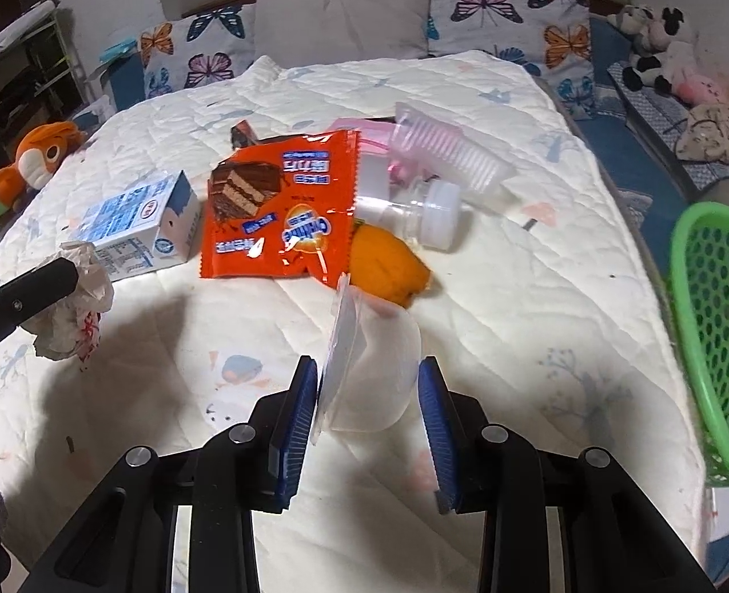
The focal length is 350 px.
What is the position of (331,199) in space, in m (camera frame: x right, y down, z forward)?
(-0.017, -0.051, 0.181)

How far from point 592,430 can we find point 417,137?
0.19 m

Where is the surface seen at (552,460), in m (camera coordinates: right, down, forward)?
(0.047, 0.042, 0.072)

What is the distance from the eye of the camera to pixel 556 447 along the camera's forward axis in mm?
136

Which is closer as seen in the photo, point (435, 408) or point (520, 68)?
point (435, 408)

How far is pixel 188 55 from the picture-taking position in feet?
2.95

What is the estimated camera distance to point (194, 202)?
0.25 m

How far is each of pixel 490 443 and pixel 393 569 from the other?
3.59 inches

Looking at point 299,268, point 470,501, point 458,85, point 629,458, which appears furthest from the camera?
point 458,85

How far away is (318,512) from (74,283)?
0.519 ft

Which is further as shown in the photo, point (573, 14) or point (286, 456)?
point (573, 14)

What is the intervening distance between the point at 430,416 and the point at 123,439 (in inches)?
6.89

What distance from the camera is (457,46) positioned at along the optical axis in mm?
826

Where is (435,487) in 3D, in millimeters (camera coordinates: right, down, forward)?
(30, 83, 135)

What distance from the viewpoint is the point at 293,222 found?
0.20m

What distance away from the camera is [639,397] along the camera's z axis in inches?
5.44

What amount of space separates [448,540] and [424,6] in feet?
3.85

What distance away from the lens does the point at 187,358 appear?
0.19 m

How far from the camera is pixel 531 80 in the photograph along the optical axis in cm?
37.4

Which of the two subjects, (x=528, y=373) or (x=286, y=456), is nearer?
(x=286, y=456)

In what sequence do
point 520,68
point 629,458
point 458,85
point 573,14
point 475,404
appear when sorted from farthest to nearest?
point 573,14, point 520,68, point 458,85, point 629,458, point 475,404

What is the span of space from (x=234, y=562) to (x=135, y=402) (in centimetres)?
17.2

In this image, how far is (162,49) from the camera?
0.88 m
